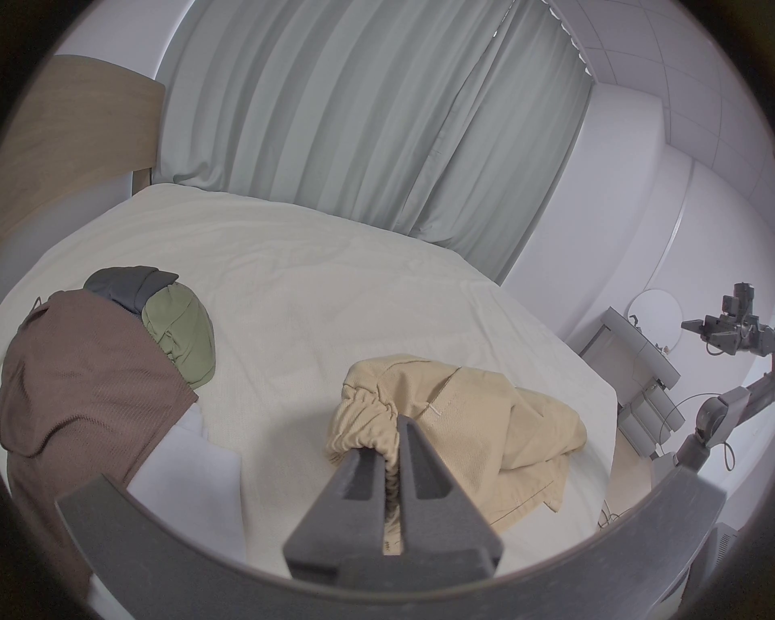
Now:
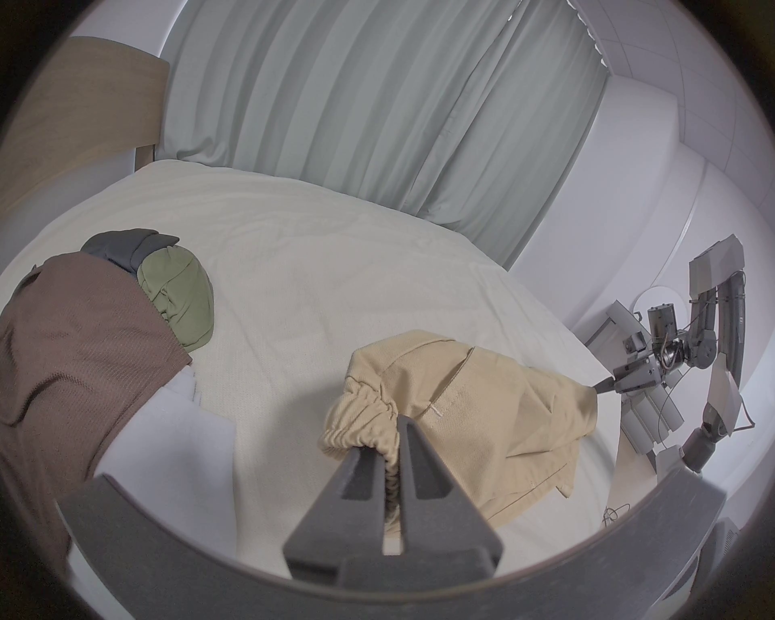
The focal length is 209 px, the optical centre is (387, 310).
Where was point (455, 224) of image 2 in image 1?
[446, 241]
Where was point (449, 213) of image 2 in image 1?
[441, 231]
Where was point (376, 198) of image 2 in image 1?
[369, 219]
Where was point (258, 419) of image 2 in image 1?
[260, 450]
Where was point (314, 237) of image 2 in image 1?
[307, 267]
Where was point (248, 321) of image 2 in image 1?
[247, 357]
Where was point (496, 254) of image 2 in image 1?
[488, 268]
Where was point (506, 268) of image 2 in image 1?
[499, 282]
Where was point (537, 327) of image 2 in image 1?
[528, 343]
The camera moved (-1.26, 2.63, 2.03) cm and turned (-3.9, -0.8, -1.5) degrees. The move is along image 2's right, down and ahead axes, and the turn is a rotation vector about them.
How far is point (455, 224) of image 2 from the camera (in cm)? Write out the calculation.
Same point in image 1: (446, 241)
Lens distortion: small
With the camera's turn undone = (446, 241) rotated by (3.9, 0.8, 1.5) degrees = (453, 226)
Parallax in x = 453 − 455 = -2 px, too small to triangulate
Depth ≈ 143.3 cm
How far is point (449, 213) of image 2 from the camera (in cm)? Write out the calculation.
Same point in image 1: (441, 231)
Lens distortion: too large to triangulate
Depth ≈ 134.0 cm
